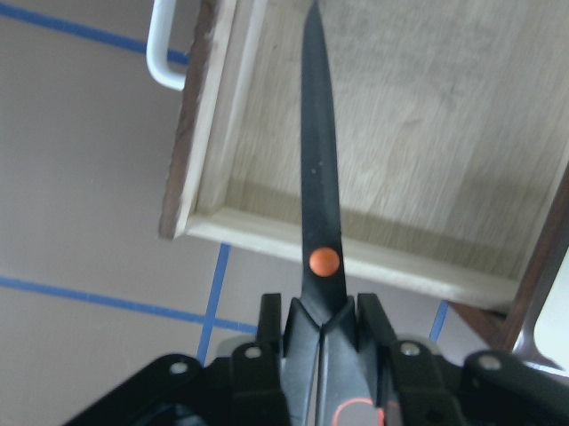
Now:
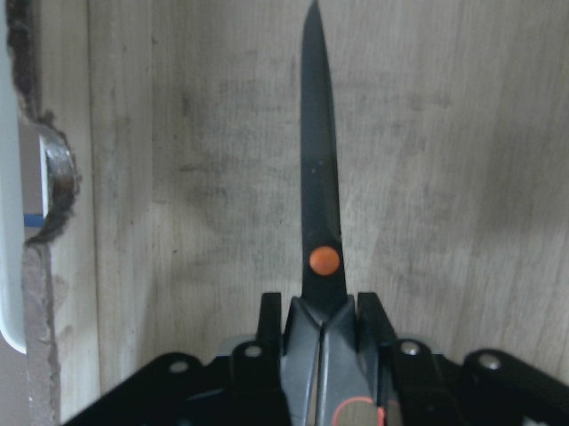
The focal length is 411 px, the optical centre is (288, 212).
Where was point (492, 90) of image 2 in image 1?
out of view
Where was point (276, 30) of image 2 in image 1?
out of view
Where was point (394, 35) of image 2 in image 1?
out of view
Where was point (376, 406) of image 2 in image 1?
on the gripper
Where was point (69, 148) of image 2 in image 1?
out of view
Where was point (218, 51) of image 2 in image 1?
out of view
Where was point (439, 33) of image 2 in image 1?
out of view
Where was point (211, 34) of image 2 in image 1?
out of view
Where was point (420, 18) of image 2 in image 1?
out of view
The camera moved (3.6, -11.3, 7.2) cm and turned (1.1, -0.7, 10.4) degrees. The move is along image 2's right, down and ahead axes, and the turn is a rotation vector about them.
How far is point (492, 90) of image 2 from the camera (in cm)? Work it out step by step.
In image 1: out of view, so can't triangulate
Estimated depth ≈ 18.8 cm
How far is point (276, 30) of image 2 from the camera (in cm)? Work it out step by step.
In image 1: out of view, so can't triangulate
Estimated depth ≈ 18.0 cm
